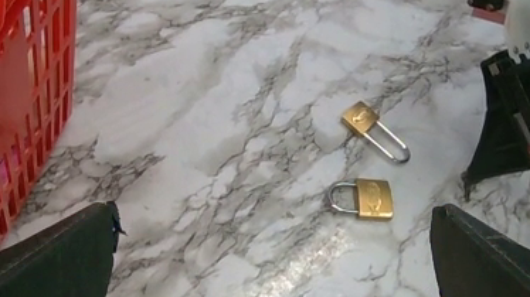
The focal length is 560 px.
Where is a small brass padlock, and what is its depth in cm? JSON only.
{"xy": [371, 193], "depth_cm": 48.7}
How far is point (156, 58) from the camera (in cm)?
51.9
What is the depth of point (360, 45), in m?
0.587
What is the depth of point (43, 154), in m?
0.417
